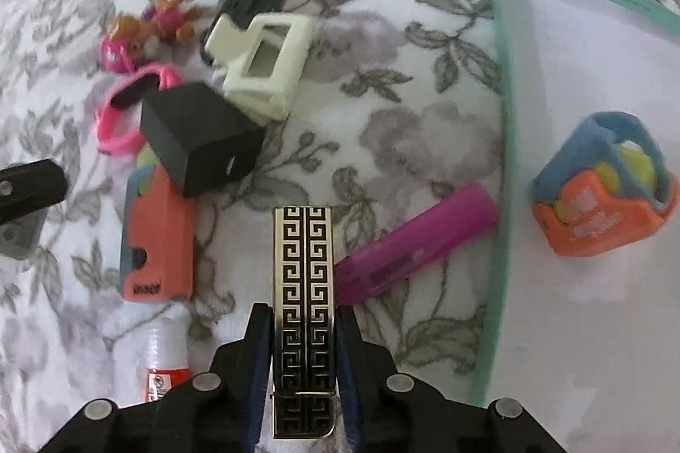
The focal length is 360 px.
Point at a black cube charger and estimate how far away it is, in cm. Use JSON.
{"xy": [201, 141], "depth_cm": 14.2}
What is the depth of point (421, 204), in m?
0.153
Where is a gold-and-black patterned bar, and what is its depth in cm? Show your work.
Location: (302, 305)
Endpoints: (274, 322), (333, 322)
Span in the image = 333 - 274 = 59 px
Physical span ≈ 1.9 cm
Distance from the camera = focal length × physical span / span in the image = 360 × 1.9 / 59 = 11.6 cm
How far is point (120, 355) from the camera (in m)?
0.169
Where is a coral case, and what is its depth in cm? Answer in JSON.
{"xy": [157, 247], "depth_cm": 15.6}
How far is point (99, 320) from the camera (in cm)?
17.7
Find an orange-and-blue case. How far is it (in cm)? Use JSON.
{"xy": [601, 189], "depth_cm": 8.4}
